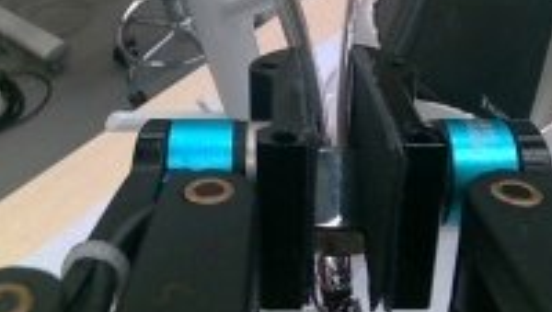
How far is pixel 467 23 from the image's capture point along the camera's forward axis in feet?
0.943

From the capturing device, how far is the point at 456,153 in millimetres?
86

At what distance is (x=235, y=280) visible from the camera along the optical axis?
6.2cm

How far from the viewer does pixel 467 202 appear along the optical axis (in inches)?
3.02

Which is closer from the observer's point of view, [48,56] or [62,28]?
[48,56]

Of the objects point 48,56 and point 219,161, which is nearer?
point 219,161

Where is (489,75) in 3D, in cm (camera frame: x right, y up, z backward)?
(10.8, 4.1, -30.0)

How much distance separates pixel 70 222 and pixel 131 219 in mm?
339

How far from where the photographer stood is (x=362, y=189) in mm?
98

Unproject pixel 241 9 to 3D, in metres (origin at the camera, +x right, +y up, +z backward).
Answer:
(-0.012, 0.050, -0.199)

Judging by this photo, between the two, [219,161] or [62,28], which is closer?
[219,161]

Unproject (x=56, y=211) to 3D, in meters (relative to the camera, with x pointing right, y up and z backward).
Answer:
(-0.149, -0.037, -0.409)

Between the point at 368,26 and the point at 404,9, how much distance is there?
3.4cm

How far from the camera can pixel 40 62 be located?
157.5cm

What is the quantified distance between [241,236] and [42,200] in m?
0.389

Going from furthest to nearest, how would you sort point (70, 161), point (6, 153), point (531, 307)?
point (6, 153) → point (70, 161) → point (531, 307)

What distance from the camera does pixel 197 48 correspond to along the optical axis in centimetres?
139.6

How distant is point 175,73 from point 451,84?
1156mm

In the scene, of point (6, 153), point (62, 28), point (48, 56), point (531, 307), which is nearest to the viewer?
point (531, 307)

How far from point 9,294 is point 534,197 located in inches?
2.39

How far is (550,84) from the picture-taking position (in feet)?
1.052

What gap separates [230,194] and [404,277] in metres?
0.030

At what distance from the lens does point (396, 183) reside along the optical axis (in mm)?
83
